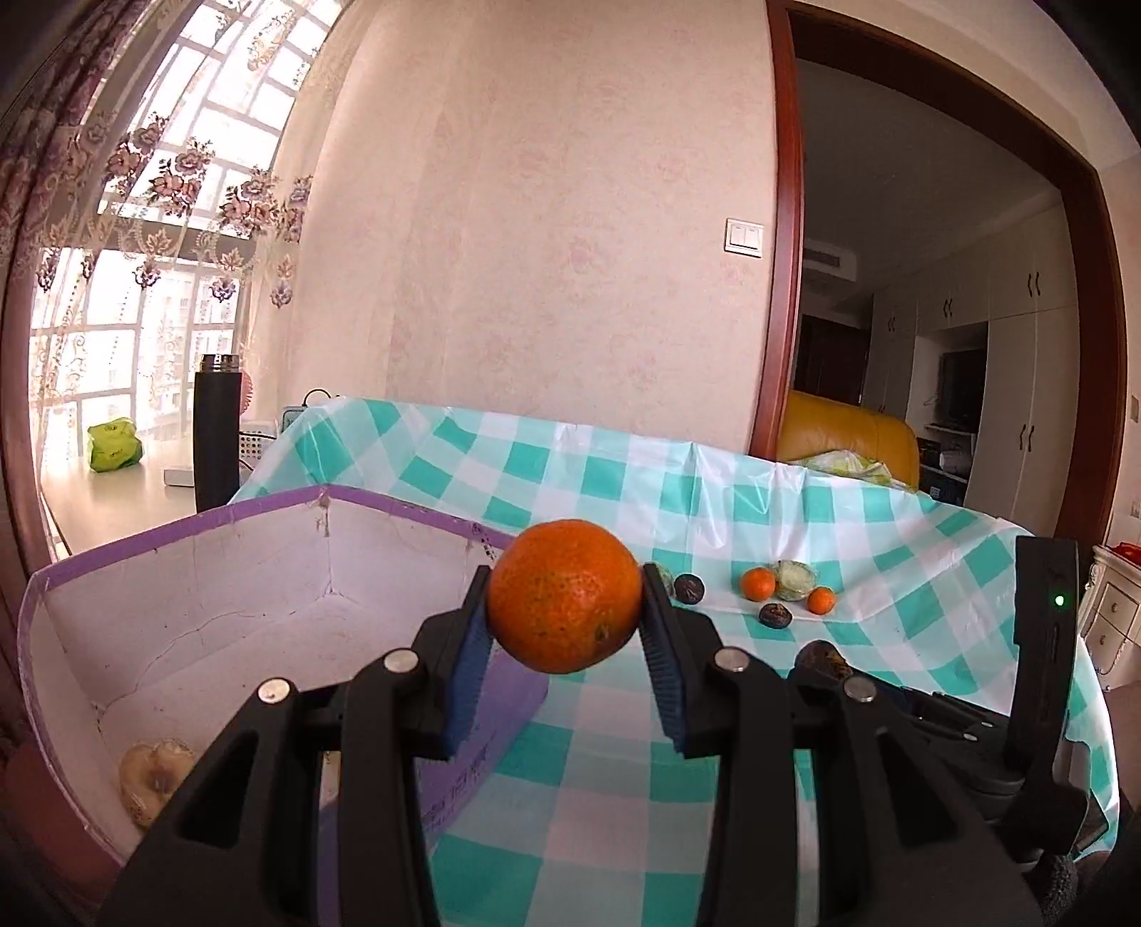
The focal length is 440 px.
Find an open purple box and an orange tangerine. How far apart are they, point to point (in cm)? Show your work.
Open purple box: at (215, 607), depth: about 26.1 cm
Orange tangerine: at (564, 596), depth: about 10.0 cm
Difference in the image plane: about 30.1 cm
Depth difference = 26.1 - 10.0 = 16.1 cm
Distance = sqrt(difference in the image plane^2 + depth difference^2) = sqrt(30.1^2 + 16.1^2) = 34.1 cm
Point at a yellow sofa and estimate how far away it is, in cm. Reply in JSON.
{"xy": [849, 436], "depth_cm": 140.6}
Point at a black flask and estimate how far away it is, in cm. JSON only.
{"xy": [216, 428], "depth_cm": 38.9}
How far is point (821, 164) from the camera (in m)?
2.420
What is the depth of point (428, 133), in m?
0.760
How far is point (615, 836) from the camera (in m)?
0.189
